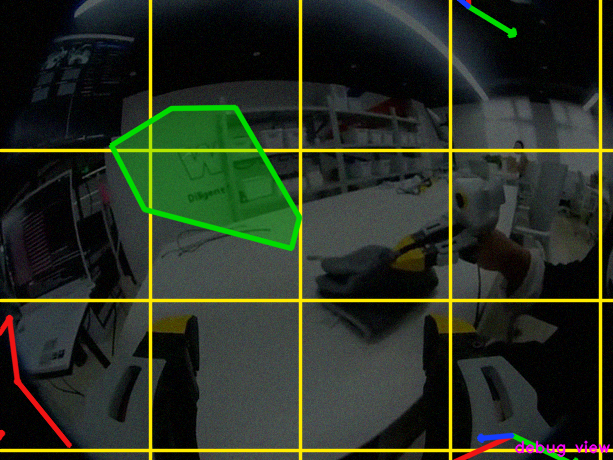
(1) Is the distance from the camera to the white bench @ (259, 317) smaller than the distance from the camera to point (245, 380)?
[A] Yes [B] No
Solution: [B] No
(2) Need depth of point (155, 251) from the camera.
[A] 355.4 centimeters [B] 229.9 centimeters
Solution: [B] 229.9 centimeters
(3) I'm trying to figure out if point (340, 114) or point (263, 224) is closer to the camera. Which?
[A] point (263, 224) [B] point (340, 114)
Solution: [A] point (263, 224)
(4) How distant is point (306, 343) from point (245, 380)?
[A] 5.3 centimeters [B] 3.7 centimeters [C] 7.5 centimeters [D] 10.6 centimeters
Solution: [D] 10.6 centimeters
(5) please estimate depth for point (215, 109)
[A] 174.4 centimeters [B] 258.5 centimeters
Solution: [B] 258.5 centimeters
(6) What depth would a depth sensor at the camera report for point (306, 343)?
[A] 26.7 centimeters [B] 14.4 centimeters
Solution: [A] 26.7 centimeters
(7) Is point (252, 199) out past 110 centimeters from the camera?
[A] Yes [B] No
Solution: [A] Yes
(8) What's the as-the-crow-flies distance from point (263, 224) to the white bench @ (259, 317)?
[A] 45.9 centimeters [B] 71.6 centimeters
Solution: [B] 71.6 centimeters
